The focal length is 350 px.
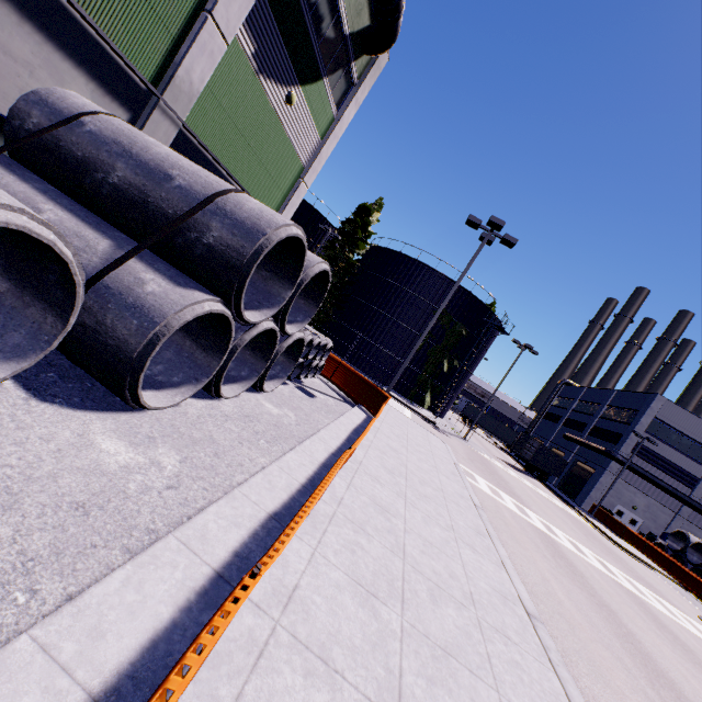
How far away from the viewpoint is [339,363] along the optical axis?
16.9 metres

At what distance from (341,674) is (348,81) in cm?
2015

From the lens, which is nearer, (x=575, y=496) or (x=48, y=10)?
(x=48, y=10)

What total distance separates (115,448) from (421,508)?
20.6 feet

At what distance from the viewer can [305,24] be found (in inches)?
477

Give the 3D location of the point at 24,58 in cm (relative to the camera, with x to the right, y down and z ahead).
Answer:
(-629, -563, 677)

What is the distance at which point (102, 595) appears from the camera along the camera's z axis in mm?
2451

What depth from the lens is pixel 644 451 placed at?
126 ft

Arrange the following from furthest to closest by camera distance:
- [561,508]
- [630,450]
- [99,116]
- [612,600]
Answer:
1. [630,450]
2. [561,508]
3. [612,600]
4. [99,116]

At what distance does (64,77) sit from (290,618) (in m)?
10.8

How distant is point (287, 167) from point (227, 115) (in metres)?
4.46

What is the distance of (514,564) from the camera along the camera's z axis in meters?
9.02

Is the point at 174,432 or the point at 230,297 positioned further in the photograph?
the point at 230,297

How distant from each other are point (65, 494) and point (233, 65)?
12453 mm

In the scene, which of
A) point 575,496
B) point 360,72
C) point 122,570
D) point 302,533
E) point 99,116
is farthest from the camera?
point 575,496

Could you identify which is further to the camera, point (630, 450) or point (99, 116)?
point (630, 450)

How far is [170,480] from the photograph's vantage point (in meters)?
4.15

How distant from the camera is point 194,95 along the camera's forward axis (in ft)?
32.4

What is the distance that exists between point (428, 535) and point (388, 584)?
2451 millimetres

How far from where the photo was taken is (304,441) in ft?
24.5

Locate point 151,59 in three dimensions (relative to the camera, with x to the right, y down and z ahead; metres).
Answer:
(-4.91, -7.18, 8.65)

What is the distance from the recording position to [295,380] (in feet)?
43.4

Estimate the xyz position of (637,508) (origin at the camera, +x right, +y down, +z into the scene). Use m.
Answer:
(31.28, 17.17, 38.28)
